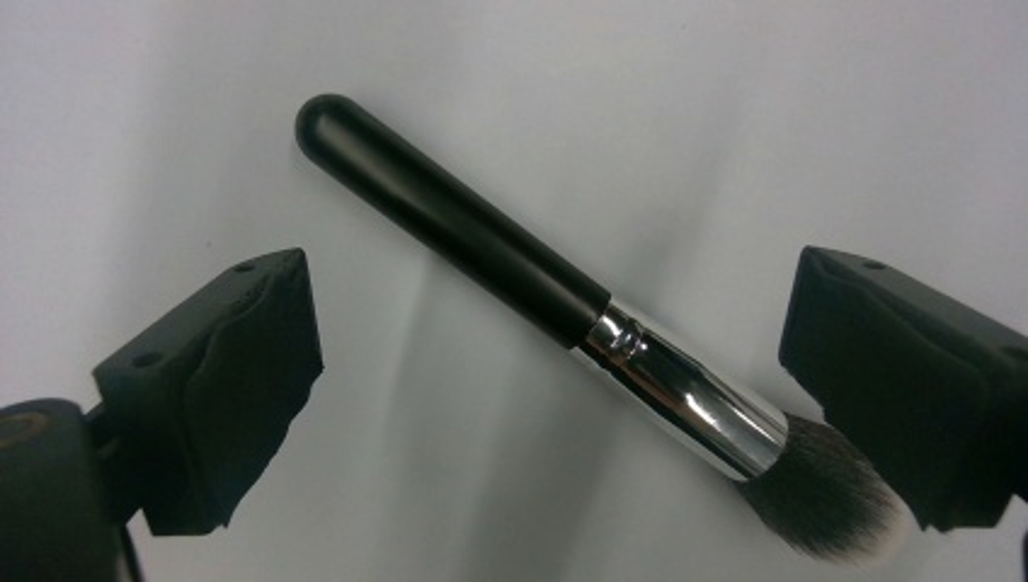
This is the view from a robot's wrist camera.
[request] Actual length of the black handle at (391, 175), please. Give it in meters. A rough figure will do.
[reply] 0.08 meters.
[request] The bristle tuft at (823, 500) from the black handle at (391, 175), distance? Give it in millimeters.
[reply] 121 millimeters.
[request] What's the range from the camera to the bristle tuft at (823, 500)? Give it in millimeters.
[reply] 118 millimeters.
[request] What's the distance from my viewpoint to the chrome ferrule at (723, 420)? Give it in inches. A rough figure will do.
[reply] 5 inches.
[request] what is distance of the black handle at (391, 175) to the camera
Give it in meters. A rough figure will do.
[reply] 0.11 meters.
